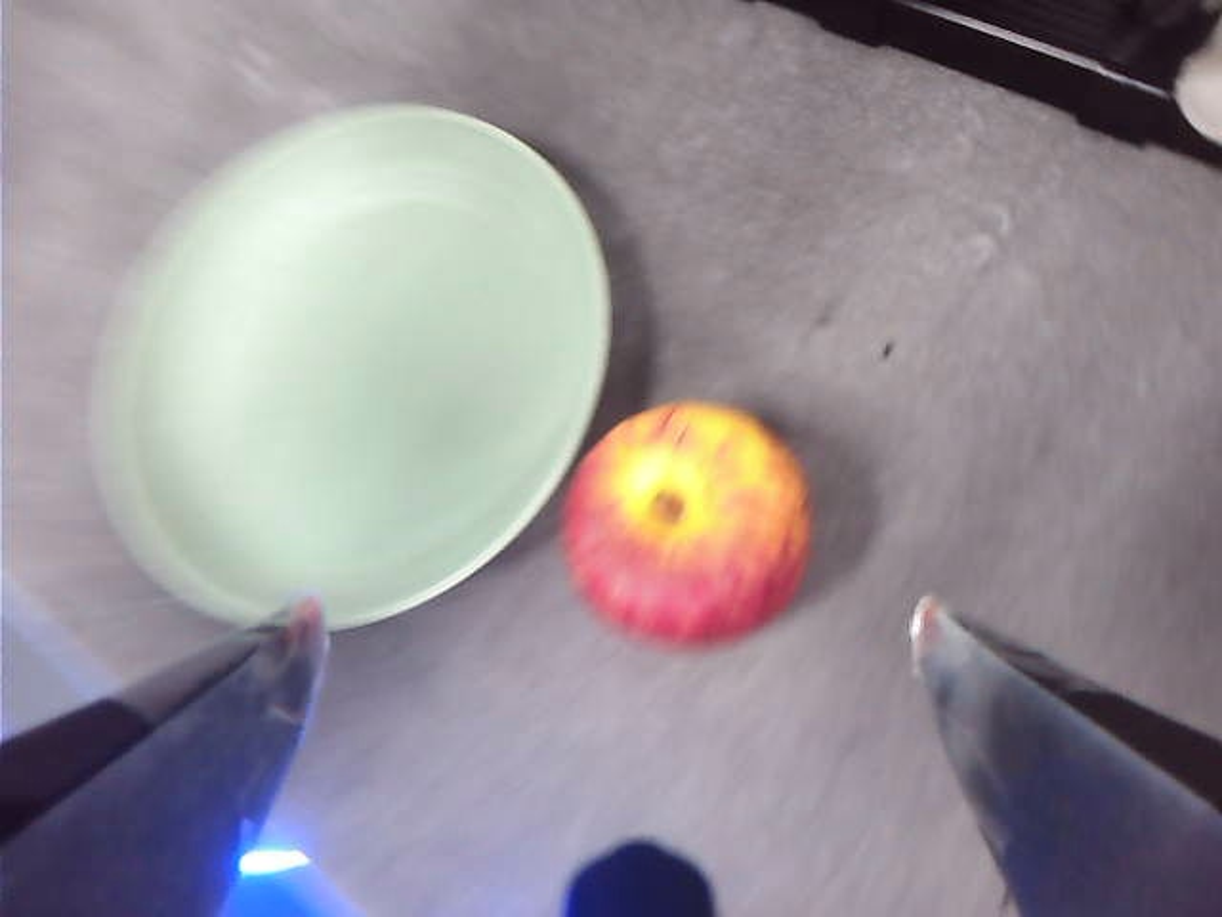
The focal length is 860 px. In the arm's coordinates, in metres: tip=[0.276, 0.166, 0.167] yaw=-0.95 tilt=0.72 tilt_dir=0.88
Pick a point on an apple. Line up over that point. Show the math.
Apple: at (688, 518)
Going straight down, the gripper lands at: (722, 686)
Offset right in the image ≈ -0.002 m
Offset up in the image ≈ 0.040 m
Image right, in the arm's axes = (cos(yaw), sin(yaw)) = (cos(-0.95), sin(-0.95)) = (0.582, -0.813)
Image up, in the arm's axes = (-sin(yaw), cos(yaw)) = (0.813, 0.582)
Move = offset right × image right + offset up × image up = -0.002 × (0.582, -0.813) + 0.040 × (0.813, 0.582) = (0.031, 0.025) m
Target = tip + move = (0.276, 0.166) + (0.031, 0.025) = (0.307, 0.191) m
Length of the move = √(0.031² + 0.025²) = 0.040 m
Lined up before moving (within 0.02 m)? 0.040 ≥ 0.02, so no
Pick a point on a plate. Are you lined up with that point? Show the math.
Plate: at (352, 354)
Going straight down, the gripper lands at: (722, 686)
Offset right in the image ≈ -0.145 m
Offset up in the image ≈ 0.128 m
Image right, in the arm's axes = (cos(yaw), sin(yaw)) = (cos(-0.95), sin(-0.95)) = (0.582, -0.813)
Image up, in the arm's axes = (-sin(yaw), cos(yaw)) = (0.813, 0.582)
Move = offset right × image right + offset up × image up = -0.145 × (0.582, -0.813) + 0.128 × (0.813, 0.582) = (0.020, 0.192) m
Target = tip + move = (0.276, 0.166) + (0.020, 0.192) = (0.296, 0.358) m
Length of the move = √(0.020² + 0.192²) = 0.193 m
Lined up (within 0.02 m)? 0.193 ≥ 0.02, so no
